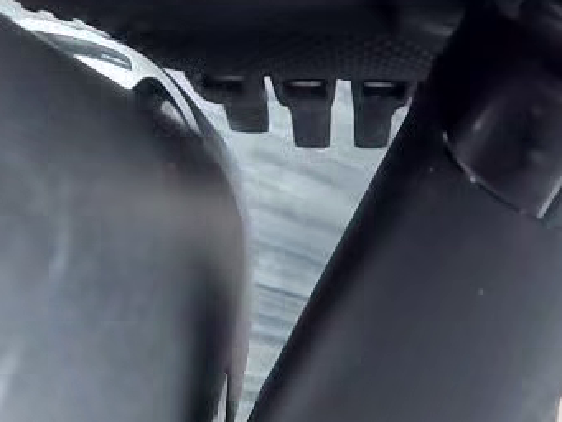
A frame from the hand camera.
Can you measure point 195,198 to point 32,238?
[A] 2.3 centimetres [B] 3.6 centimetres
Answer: A
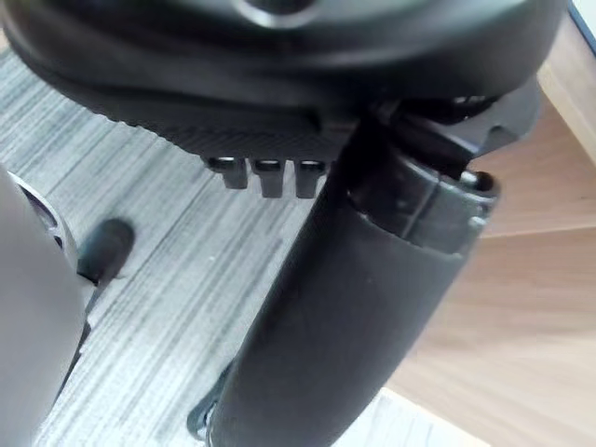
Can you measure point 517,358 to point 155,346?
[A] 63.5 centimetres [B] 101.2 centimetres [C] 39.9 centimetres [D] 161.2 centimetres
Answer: A
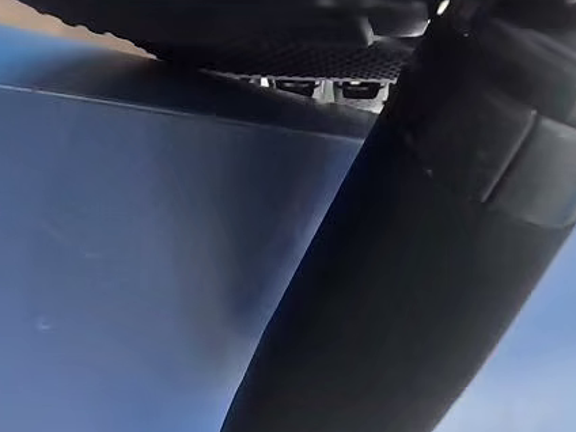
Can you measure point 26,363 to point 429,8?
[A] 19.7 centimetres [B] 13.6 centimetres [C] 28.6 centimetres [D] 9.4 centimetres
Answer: B
